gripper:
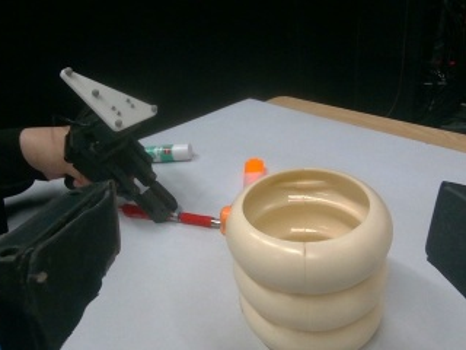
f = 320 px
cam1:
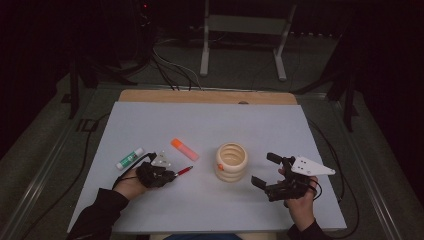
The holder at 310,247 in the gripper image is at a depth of 161 millimeters.
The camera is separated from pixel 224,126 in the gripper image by 597 millimeters.
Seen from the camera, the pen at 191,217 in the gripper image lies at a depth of 349 millimeters.
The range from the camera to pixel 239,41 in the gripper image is 1283 millimeters.
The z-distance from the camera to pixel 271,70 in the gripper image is 1437 millimeters.
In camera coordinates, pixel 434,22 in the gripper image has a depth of 1591 millimeters.
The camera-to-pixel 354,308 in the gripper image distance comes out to 176 millimeters.
